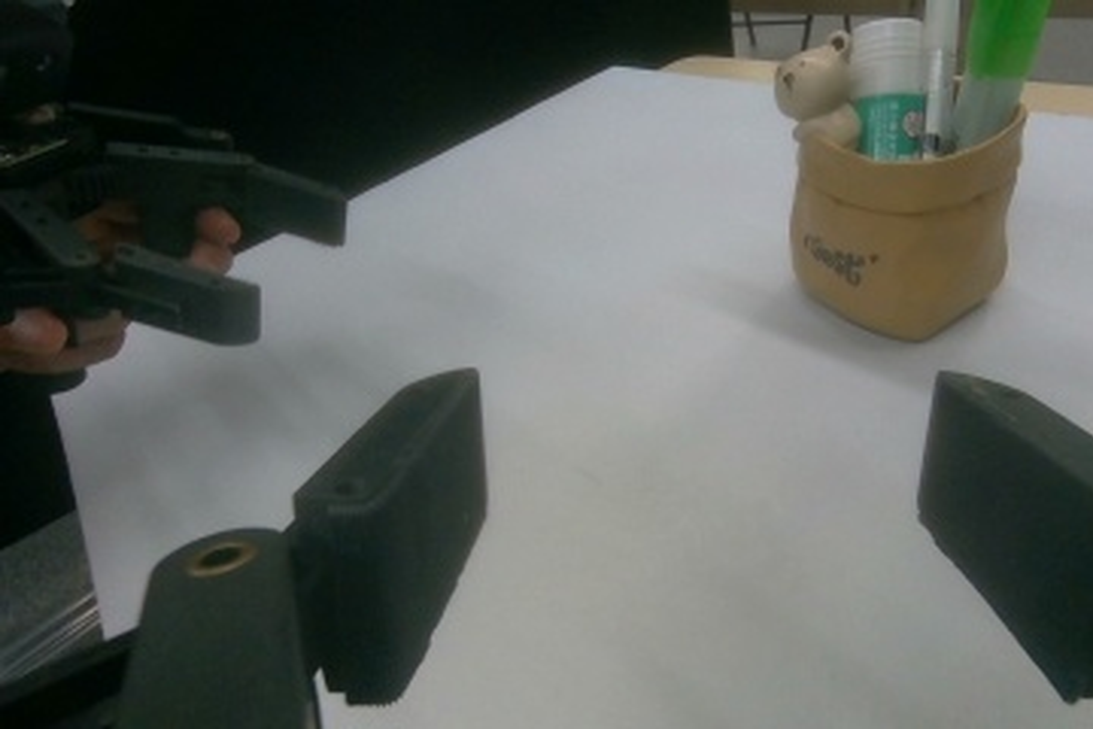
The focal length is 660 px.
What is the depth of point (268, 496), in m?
0.268
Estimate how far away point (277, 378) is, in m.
0.333
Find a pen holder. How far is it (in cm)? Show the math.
Position in the image: (897, 220)
Edges: (796, 203), (1004, 228)
Size in pixels = sqrt((1004 - 796)**2 + (228 - 203)**2) = 209 px
Actual size ~ 7.5 cm
Distance = focal length * actual size / size in pixels = 660 * 7.5 / 209 = 23.7 cm
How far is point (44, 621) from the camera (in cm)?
114.4
